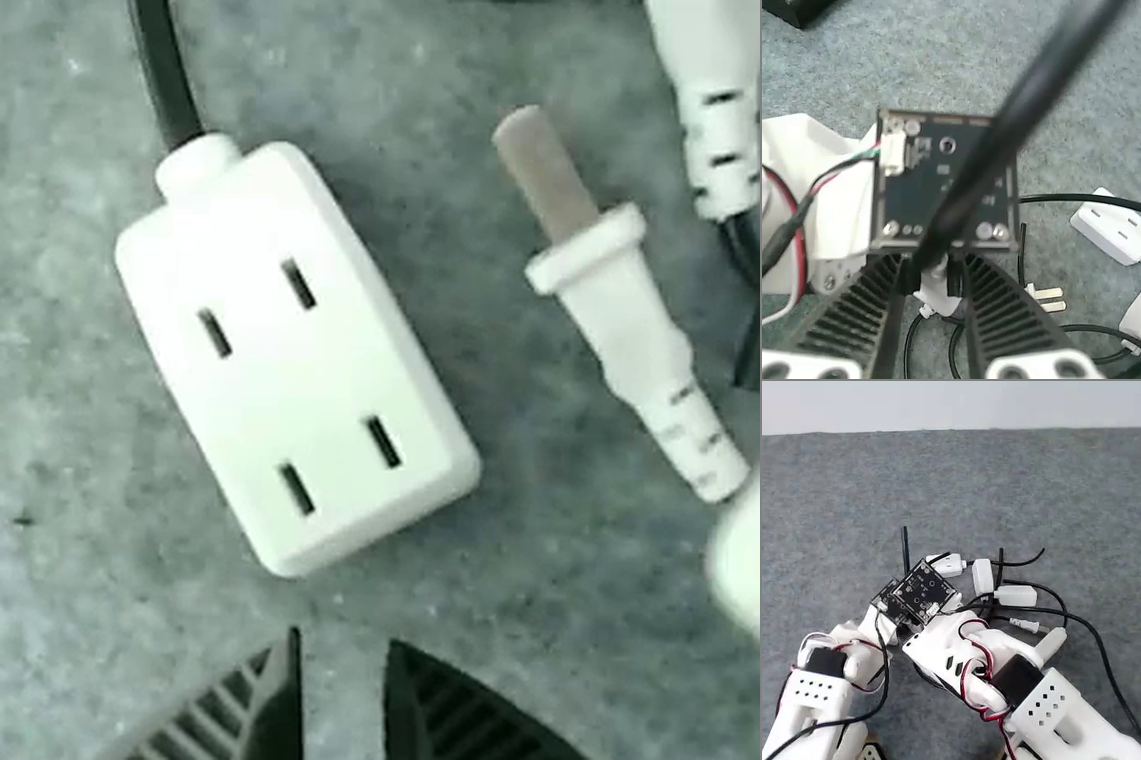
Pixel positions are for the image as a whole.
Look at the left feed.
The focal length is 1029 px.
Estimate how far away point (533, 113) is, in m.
0.125
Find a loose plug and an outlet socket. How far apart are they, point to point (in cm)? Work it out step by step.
Loose plug: at (614, 288), depth ≈ 11.8 cm
Outlet socket: at (293, 382), depth ≈ 11.9 cm
Difference in the image plane ≈ 3.8 cm
Depth difference = 11.9 - 11.8 = 0.1 cm
Distance = √(difference in the image plane² + depth difference²) = √(3.8² + 0.1²) = 3.8 cm
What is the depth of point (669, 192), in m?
0.128
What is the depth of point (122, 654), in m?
0.144
